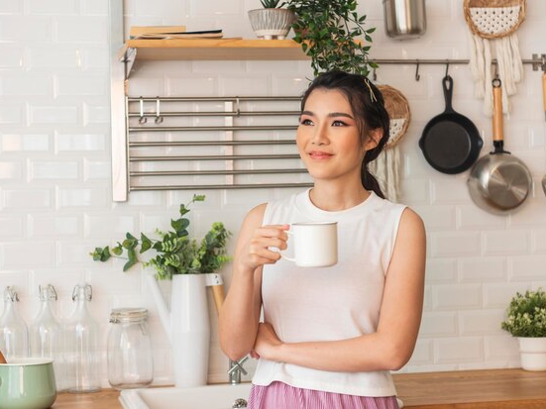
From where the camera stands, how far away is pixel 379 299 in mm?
1985

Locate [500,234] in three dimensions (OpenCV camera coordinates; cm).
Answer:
(77, 10, 320)

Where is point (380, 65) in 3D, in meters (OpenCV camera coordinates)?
(0.35, -0.46, 3.11)

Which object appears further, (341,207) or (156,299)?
(156,299)

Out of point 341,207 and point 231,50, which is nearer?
point 341,207

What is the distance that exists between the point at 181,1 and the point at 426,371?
145 centimetres

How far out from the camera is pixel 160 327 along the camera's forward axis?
9.76 ft

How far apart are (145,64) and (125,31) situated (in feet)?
0.40

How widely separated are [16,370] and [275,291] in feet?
2.84

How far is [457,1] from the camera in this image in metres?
3.19

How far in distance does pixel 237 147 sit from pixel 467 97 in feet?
2.64

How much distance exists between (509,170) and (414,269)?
130cm

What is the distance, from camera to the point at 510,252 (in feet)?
10.5

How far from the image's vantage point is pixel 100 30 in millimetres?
2947

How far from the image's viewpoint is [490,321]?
3.18 metres

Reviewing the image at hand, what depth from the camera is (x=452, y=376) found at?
119 inches

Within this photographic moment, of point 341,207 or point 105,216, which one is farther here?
point 105,216

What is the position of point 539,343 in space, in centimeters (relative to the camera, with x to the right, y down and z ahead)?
(87, 45, 308)

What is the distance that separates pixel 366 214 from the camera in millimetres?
2050

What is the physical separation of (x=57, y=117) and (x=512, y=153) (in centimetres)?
151

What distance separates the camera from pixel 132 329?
2880 millimetres
